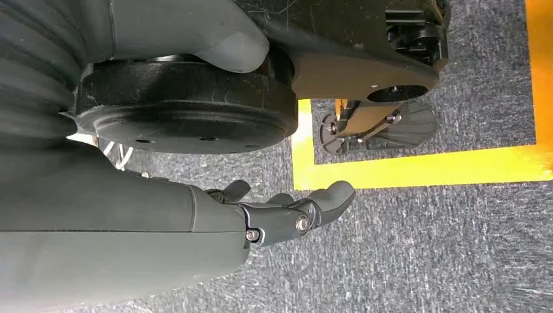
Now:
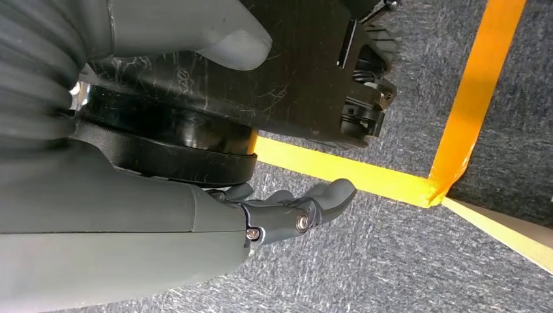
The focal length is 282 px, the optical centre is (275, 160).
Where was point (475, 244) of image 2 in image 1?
out of view
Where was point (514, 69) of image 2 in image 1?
out of view
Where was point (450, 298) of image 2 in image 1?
out of view
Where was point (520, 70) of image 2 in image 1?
out of view
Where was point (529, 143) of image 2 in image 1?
out of view
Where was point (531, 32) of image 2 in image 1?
out of view
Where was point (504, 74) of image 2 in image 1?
out of view
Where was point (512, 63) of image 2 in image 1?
out of view
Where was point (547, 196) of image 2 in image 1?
out of view
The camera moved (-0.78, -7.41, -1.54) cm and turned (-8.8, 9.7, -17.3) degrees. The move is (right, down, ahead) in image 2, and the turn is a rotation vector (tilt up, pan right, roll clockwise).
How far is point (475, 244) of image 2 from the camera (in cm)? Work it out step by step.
Match in image 1: out of view, so can't triangulate
Depth ≈ 29.9 cm
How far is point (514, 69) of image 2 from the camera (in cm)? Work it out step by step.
Match in image 1: out of view, so can't triangulate
Depth ≈ 29.4 cm
